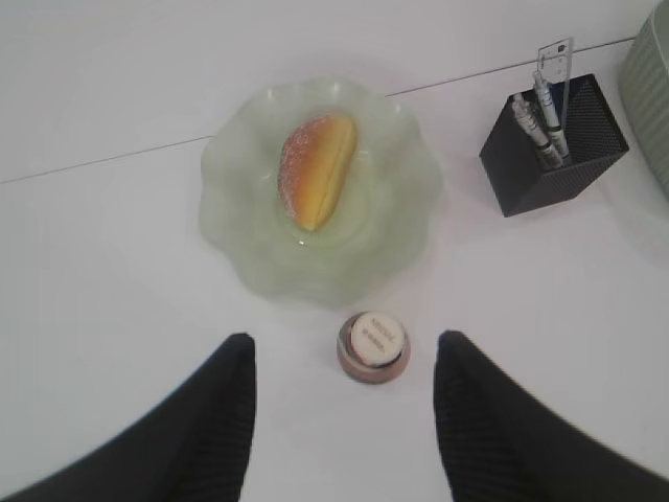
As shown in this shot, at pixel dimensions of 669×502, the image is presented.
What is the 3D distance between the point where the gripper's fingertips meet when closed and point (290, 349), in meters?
0.358

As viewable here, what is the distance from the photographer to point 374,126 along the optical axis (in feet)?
1.625

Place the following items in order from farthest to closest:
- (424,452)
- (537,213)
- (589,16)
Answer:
(589,16)
(537,213)
(424,452)

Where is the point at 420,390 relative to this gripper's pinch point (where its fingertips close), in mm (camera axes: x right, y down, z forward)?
(73, 106, 334)

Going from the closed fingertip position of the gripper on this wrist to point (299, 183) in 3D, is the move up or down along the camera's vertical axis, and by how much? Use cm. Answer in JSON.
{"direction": "up", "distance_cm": 7.6}

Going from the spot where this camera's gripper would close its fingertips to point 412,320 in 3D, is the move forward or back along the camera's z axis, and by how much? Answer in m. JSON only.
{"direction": "forward", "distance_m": 0.351}

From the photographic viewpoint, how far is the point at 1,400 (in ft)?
1.531

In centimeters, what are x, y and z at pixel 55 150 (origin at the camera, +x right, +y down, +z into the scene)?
(-28.7, -8.6, 53.4)

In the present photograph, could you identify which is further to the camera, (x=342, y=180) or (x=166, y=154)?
(x=166, y=154)

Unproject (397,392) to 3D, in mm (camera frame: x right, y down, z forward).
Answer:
(55, 140, 455)

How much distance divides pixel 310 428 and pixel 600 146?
341 mm

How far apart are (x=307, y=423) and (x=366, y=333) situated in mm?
182

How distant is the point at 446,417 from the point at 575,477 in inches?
1.73

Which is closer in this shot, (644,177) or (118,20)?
(644,177)

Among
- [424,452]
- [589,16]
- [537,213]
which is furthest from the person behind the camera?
[589,16]

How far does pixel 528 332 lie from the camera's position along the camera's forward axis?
464 mm

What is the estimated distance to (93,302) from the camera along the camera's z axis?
1.601ft

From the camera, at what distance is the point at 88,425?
0.458 meters

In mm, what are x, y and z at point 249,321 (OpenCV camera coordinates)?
(-80, 81, 477)

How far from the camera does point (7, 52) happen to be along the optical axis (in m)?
0.568

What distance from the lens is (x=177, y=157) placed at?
0.526 metres

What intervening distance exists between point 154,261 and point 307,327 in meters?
0.162

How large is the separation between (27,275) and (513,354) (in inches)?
18.11

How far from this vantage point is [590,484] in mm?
63

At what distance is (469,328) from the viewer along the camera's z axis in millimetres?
467

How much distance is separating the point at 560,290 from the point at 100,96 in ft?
1.643
